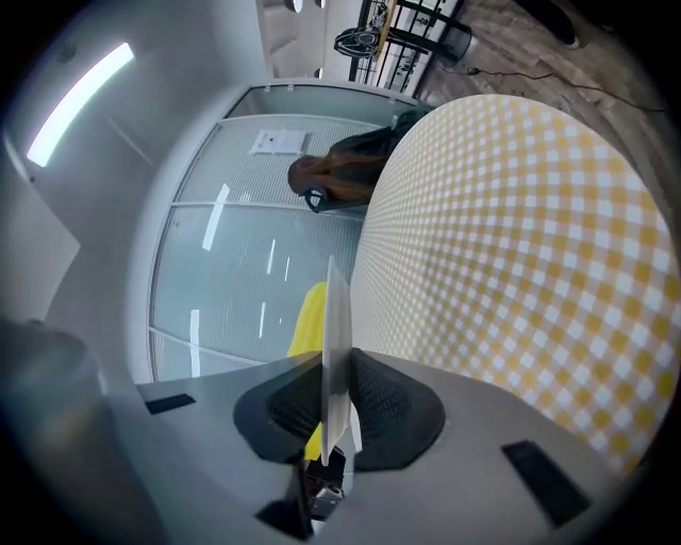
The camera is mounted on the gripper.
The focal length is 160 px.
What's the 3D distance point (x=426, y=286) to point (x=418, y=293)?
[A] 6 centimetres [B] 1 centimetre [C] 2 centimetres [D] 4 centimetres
C
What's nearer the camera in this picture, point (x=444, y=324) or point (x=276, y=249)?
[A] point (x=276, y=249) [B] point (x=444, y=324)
B
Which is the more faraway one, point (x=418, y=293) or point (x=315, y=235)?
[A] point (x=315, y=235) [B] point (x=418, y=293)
A
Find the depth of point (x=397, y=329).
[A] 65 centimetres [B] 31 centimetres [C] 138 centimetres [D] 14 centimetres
B
